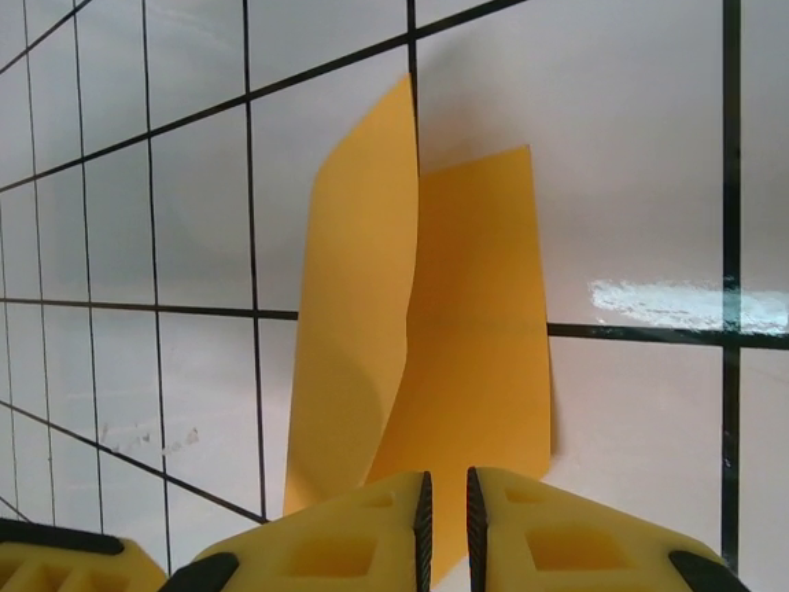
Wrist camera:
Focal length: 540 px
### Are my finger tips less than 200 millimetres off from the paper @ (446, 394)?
yes

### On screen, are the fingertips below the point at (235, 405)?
yes

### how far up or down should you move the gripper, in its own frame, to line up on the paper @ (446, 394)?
39 millimetres down

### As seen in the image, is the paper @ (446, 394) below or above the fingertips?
above

